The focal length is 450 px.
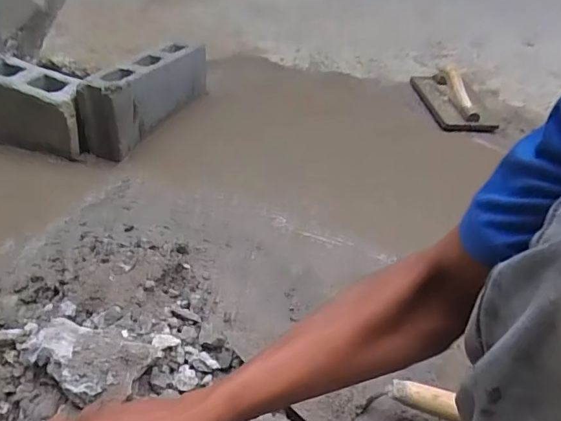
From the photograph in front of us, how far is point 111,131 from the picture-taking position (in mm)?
990

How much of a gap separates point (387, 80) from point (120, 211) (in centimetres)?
84.9

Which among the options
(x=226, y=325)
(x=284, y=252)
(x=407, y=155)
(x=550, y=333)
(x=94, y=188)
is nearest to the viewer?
(x=550, y=333)

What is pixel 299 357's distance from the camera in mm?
353

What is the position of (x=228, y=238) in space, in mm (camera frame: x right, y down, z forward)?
(-97, 52, 820)

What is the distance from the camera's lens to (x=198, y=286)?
2.395ft

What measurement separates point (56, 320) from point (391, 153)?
791mm

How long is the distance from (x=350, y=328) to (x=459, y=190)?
0.777m

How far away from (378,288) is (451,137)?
2.805 ft

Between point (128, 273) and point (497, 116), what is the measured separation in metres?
0.971

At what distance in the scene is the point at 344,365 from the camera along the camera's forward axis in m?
0.353

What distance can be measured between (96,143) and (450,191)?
814 millimetres

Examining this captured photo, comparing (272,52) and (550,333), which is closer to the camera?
(550,333)

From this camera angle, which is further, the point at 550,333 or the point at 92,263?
the point at 92,263

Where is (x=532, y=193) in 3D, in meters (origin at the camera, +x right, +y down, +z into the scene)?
(0.137, -0.009, 0.259)

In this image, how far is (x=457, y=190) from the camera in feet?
3.395

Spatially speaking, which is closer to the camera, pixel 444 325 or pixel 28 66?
pixel 444 325

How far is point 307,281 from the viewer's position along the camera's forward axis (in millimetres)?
754

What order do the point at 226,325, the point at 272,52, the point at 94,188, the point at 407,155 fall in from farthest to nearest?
the point at 272,52 > the point at 407,155 > the point at 94,188 > the point at 226,325

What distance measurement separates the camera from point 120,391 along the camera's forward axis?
511 mm

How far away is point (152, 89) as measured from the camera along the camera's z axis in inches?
45.53

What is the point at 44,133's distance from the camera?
1011mm

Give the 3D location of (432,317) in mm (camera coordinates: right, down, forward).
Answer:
(115, 83, 351)
